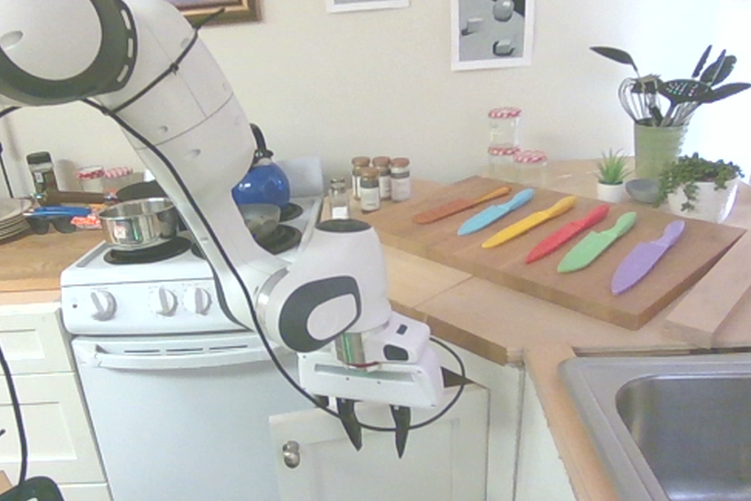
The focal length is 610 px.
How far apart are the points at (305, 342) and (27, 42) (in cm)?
40.6
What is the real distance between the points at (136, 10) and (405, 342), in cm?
46.8
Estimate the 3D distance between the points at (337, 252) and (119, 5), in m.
0.351
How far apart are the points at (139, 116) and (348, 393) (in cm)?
47.6
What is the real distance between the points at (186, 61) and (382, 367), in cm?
45.5
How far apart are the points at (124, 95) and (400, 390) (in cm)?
49.5
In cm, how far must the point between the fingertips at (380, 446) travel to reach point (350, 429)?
5.2
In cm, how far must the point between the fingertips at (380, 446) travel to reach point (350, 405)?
8.1
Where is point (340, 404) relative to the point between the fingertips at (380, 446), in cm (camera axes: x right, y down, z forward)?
-5.8, -6.4, -1.7
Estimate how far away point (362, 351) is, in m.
0.762
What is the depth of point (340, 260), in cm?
70.5
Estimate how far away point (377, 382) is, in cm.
80.3
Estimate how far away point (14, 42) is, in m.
0.390
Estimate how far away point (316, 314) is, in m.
0.671
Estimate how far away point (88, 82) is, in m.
0.429
